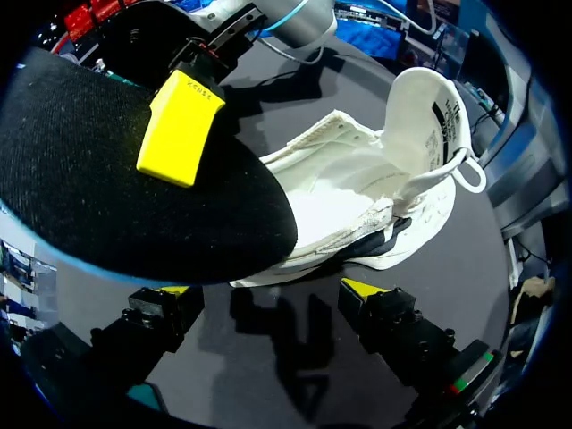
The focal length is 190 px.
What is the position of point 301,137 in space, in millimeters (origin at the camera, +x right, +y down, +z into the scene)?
(14, -50, 117)

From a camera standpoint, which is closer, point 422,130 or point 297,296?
point 422,130

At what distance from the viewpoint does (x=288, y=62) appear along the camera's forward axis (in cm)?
38.6

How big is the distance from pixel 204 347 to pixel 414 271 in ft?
0.810

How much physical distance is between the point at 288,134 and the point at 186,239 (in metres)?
0.247

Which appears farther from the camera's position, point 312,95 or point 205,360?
point 312,95

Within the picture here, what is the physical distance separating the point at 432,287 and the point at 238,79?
0.524 meters

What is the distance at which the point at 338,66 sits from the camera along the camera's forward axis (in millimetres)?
367

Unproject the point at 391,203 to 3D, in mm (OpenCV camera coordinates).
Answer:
(57, -5, 84)

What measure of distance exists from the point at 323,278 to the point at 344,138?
0.432ft

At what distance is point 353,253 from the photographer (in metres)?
0.119

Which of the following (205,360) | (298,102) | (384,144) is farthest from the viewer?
(298,102)

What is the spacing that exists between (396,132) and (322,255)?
0.094 m

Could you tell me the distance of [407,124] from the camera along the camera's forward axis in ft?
0.284

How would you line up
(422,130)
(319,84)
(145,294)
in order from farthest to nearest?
(319,84), (422,130), (145,294)

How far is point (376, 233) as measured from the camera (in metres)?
0.118

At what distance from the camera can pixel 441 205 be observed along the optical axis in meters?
0.138

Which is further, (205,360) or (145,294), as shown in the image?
(205,360)

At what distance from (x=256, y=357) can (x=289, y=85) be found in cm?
44.5

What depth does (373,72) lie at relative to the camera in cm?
35.7

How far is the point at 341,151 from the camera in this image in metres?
0.128

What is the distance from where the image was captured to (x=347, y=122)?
0.333ft

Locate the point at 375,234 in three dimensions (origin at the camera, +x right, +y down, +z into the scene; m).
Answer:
(0.066, 0.014, 0.118)
